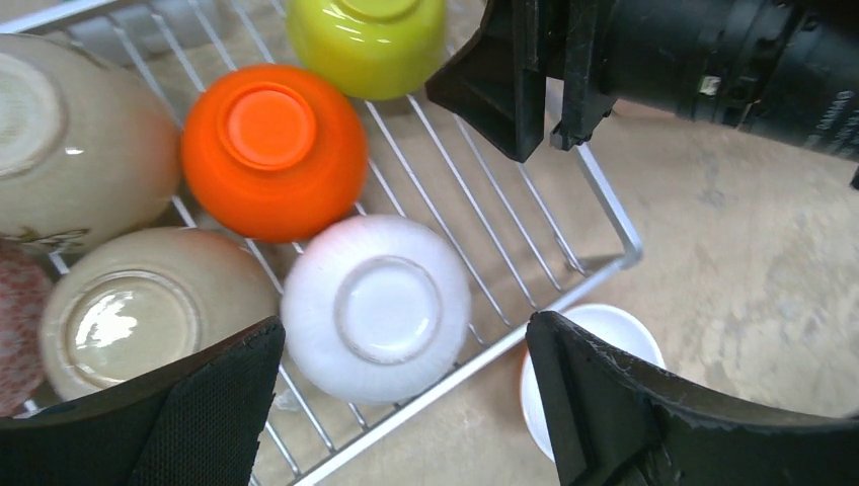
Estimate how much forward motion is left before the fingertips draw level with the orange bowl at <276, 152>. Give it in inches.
4.2 inches
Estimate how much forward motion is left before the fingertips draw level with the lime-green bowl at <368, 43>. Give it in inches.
7.2 inches
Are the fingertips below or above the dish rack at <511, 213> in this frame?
Below
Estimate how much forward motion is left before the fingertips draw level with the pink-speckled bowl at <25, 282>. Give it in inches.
2.1 inches
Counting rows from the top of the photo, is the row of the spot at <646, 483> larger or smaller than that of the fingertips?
Larger
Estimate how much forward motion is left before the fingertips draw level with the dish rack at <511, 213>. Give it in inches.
7.2 inches
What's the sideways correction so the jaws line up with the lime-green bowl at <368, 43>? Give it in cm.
3.2 centimetres left
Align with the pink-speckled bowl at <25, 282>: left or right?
Left
